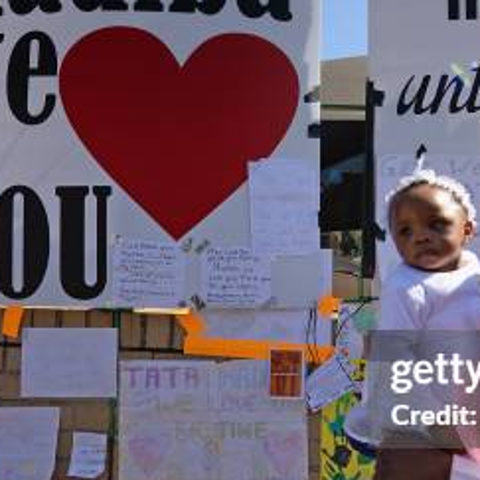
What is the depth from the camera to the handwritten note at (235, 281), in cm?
301.0
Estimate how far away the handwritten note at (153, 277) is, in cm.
299.6
